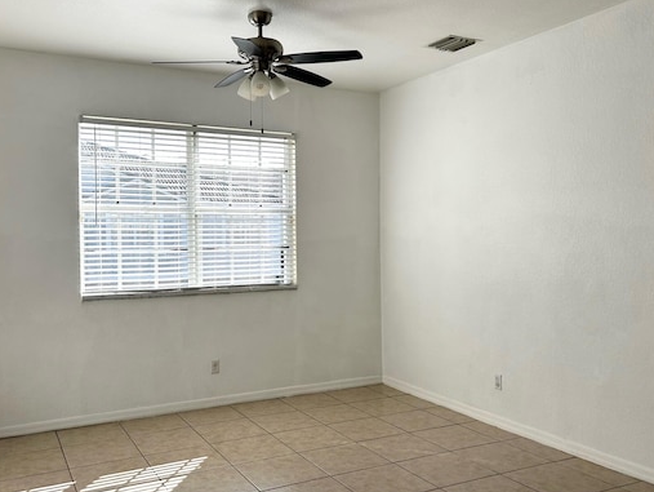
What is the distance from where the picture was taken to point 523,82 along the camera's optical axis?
431 cm

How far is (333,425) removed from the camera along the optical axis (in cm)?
459

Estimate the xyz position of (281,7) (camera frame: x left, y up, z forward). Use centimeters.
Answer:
(26, 135, 359)

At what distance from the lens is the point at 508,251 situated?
444cm

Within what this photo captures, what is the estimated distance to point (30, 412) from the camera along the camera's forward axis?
14.4 ft

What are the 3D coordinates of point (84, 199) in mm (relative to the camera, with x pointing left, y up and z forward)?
(1759, 337, 4574)

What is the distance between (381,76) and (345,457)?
3012mm

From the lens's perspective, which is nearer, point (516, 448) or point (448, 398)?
point (516, 448)

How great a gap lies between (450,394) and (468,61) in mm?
2562

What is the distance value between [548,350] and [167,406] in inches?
111

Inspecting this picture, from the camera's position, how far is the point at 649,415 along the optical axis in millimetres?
3510

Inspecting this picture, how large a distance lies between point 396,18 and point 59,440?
350 centimetres

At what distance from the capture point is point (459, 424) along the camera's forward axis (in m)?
4.61

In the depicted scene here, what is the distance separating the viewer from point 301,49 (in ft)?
14.6

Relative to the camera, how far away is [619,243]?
3642 mm

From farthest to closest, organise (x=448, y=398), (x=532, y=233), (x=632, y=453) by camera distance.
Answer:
(x=448, y=398)
(x=532, y=233)
(x=632, y=453)

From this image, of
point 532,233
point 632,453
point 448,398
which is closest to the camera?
point 632,453

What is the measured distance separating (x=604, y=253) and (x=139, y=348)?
3284mm

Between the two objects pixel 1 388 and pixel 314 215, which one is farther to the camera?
pixel 314 215

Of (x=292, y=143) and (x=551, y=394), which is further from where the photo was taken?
(x=292, y=143)

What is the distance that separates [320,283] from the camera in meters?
5.55

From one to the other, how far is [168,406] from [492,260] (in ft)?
8.78

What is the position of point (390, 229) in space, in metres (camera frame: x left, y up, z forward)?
(-0.56, 0.15, 5.70)
